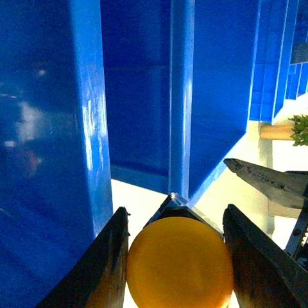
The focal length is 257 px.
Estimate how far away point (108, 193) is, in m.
0.16
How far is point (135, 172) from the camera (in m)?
0.27
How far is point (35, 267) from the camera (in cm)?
17.9
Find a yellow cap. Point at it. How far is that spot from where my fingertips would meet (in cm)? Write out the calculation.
Where the fingertips would meet: pixel (171, 211), depth ~ 10.2 cm
Yellow cap: pixel (178, 269), depth ~ 8.1 cm
Forward = object depth - fingertip depth = 8.1 - 10.2 = -2.1 cm
Right of the fingertips ~ 0.1 cm
Down from the fingertips ~ 1.4 cm
Distance = sqrt(forward**2 + right**2 + down**2) = sqrt((-2.1)**2 + 0.1**2 + 1.4**2) = 2.5 cm
